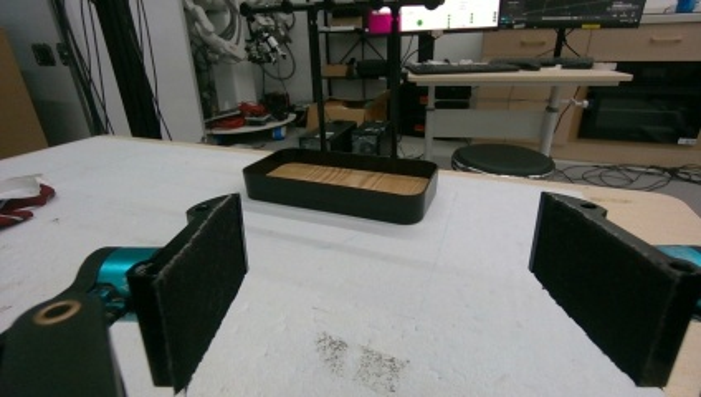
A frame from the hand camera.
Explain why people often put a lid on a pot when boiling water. A lid traps heat, so the water boils faster.
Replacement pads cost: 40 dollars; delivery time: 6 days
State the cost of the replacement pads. 40 dollars
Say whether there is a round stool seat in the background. Yes, there is.
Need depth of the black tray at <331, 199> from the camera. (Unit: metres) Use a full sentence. The estimated depth of the black tray at <331, 199> from the camera is 0.35 meters.
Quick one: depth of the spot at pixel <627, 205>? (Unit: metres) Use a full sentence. From the lens, the spot at pixel <627, 205> is about 0.39 meters away.
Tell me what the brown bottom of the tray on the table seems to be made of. Wood or bamboo
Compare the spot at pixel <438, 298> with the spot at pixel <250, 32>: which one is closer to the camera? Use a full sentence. Checking the spot at pixel <438, 298> against the spot at pixel <250, 32>, the one with less depth is the spot at pixel <438, 298>.
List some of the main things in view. Gripper jaws, tray, table, stool, desk, monitors, keyboard, cables
